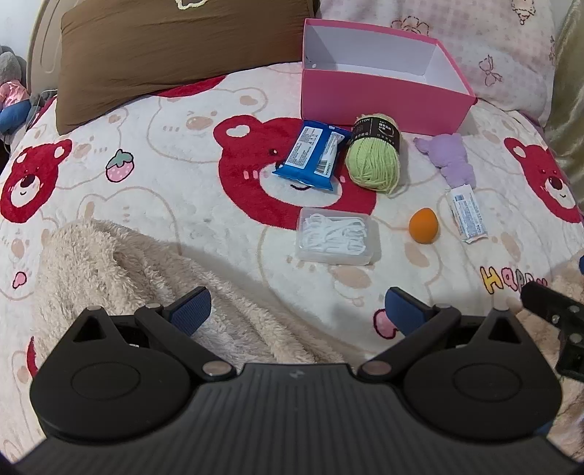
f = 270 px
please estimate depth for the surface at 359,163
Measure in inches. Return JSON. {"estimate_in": 13.7}
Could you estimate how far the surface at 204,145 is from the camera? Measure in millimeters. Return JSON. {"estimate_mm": 419}
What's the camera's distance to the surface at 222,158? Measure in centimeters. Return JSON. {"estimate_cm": 40.5}
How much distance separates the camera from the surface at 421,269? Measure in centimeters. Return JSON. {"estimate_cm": 32.0}
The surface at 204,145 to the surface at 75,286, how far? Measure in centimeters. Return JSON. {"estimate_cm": 32.0}
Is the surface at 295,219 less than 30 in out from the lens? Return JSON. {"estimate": true}
